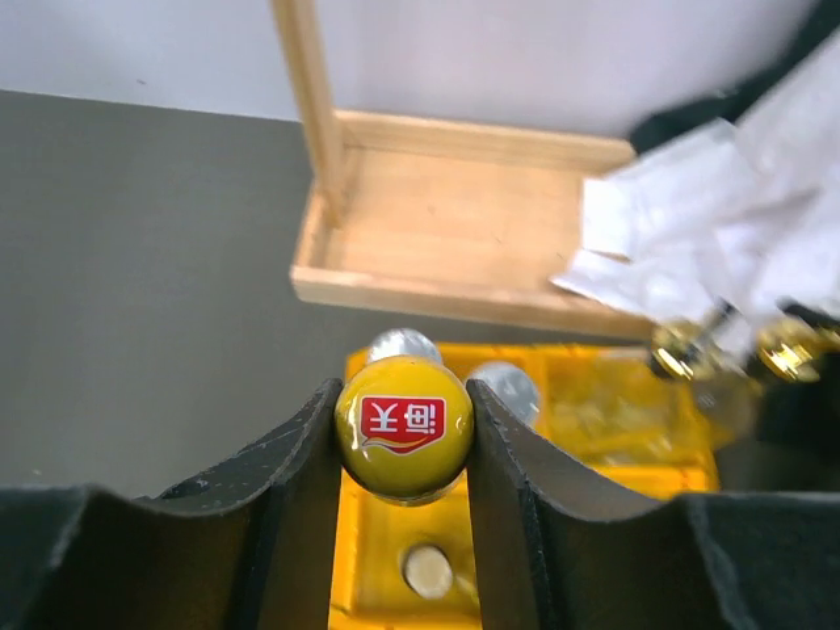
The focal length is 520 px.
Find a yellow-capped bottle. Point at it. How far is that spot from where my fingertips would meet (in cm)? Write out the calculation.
Where the fingertips would meet: at (407, 389), depth ≈ 14.9 cm
Yellow-capped bottle: at (404, 453), depth ≈ 11.3 cm
Forward = object depth - fingertip depth = 11.3 - 14.9 = -3.6 cm
Right of the fingertips ≈ 0.0 cm
Down from the fingertips ≈ 0.9 cm
Distance = √(forward² + right² + down²) = √((-3.6)² + 0.0² + 0.9²) = 3.7 cm
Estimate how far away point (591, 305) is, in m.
0.532
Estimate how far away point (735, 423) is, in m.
0.353
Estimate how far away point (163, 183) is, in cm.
63.9
